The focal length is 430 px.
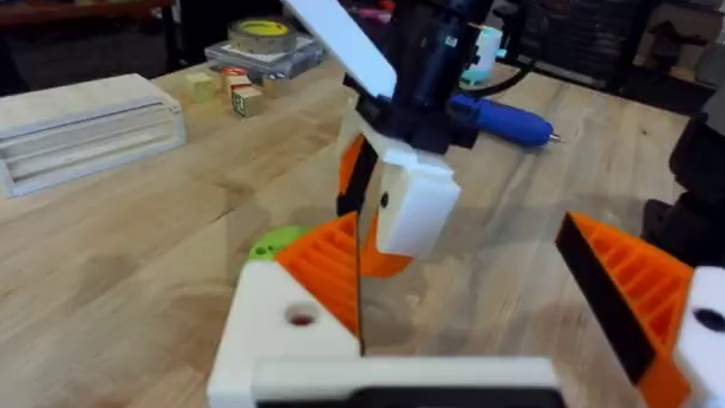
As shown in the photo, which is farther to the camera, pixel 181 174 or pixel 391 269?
pixel 181 174

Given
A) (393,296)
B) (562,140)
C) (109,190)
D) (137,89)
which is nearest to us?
(393,296)

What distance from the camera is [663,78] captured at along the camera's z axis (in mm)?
1659

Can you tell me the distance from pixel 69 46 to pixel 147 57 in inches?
20.56

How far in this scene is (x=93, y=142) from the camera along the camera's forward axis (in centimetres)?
46.5

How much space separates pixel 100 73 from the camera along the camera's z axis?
261.1 centimetres

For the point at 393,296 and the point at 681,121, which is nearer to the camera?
the point at 393,296

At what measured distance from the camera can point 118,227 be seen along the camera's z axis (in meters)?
0.40

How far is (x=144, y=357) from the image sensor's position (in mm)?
297

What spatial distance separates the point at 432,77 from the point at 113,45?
3418mm

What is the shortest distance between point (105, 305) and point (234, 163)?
0.724 ft

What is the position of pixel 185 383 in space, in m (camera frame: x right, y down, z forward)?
(-0.118, 0.120, 0.286)

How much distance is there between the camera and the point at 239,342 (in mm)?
101

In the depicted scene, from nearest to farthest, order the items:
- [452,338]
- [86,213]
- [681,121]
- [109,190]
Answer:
[452,338] → [86,213] → [109,190] → [681,121]

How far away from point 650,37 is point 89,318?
1999mm

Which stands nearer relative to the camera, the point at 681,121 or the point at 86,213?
the point at 86,213

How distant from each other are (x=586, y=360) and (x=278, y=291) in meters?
0.32

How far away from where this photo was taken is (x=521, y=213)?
492 mm

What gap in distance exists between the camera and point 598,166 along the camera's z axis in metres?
0.61

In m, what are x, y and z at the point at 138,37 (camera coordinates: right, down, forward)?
(-1.653, -1.229, 3.177)

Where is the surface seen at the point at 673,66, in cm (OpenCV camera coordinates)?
(119.3, -52.5, 166.3)

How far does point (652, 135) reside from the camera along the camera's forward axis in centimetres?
71.9

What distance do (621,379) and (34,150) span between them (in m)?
0.57
